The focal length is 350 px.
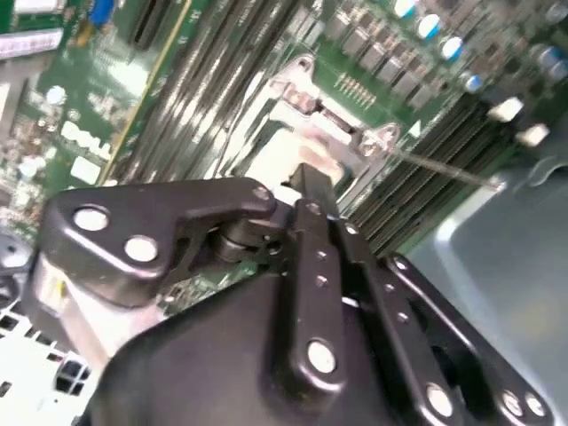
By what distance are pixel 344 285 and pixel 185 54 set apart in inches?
4.98

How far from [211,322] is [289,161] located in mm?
126

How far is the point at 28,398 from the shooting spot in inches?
8.68

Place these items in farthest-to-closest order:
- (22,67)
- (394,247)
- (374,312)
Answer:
(394,247) → (22,67) → (374,312)

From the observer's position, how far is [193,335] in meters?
0.062

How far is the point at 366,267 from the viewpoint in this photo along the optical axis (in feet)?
0.330

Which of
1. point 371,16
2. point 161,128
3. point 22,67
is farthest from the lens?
point 161,128

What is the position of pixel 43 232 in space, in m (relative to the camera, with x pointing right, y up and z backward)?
(-0.046, -0.004, -0.067)

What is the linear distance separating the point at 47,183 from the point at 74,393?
0.472 feet

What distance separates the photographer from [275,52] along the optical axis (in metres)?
0.162

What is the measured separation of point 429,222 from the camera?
0.208 m

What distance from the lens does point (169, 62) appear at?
14.8cm

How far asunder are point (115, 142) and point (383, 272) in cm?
15.5

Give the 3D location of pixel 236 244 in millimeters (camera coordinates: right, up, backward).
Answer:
(-14, -10, -109)

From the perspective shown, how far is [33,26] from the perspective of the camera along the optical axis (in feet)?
0.383

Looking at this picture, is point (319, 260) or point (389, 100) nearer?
point (319, 260)

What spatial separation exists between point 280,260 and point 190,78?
106 mm

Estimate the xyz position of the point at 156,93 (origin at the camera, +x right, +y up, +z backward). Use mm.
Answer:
(-57, 53, -158)

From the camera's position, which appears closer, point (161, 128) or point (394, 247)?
point (161, 128)

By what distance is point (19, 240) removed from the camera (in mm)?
222

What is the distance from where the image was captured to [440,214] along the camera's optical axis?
20.5cm

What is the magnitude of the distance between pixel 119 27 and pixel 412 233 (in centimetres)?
18.8
